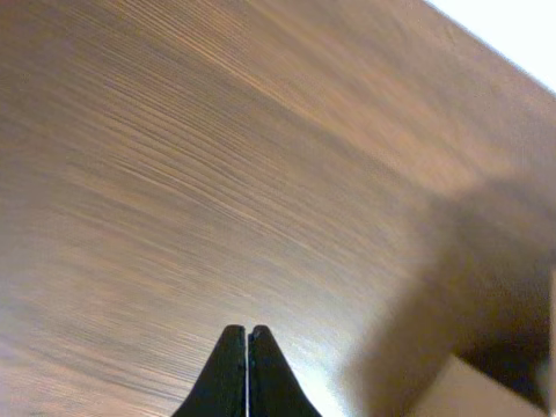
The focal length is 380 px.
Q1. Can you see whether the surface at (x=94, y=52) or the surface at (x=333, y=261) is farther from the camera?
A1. the surface at (x=333, y=261)

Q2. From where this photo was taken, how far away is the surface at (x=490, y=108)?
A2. 0.380 metres

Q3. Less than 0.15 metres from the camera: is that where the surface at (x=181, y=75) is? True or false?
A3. false

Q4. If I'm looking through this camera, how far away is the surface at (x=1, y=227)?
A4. 0.267 metres

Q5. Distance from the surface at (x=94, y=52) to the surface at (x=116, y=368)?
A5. 0.252 metres

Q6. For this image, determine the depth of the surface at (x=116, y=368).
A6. 0.300 metres

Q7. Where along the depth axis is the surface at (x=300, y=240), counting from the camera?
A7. 0.336 metres

